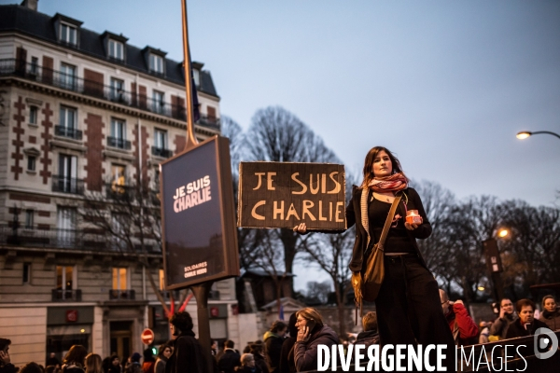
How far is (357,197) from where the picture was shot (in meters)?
3.91

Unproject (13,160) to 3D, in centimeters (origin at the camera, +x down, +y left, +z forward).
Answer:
(-136, 1408, 2848)

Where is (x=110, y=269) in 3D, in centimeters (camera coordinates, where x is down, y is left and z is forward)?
(467, 957, 3045)

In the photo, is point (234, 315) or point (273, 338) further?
point (234, 315)

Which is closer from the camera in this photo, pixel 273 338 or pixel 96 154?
pixel 273 338

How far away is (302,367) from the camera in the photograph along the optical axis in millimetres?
4727

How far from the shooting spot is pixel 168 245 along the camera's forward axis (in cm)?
696

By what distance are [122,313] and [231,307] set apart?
26.3 feet

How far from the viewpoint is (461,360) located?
373cm

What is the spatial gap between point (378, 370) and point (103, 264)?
29.1 metres

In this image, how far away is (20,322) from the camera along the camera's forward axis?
85.0 feet

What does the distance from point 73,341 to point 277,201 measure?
26.7m

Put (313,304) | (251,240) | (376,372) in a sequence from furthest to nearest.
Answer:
(313,304) > (251,240) > (376,372)

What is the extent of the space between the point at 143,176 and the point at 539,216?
4145cm

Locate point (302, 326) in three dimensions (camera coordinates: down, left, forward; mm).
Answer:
(1299, -211, 4984)

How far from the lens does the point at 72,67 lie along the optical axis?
108 ft

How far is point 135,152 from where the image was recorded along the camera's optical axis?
112 ft

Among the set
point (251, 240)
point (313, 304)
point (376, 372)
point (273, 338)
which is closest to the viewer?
point (376, 372)

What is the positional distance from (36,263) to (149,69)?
15967 mm

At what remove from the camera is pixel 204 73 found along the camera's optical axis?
41875mm

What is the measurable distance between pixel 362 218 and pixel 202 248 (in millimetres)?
3057

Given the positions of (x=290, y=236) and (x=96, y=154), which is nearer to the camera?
(x=96, y=154)

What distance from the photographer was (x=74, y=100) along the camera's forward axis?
105ft
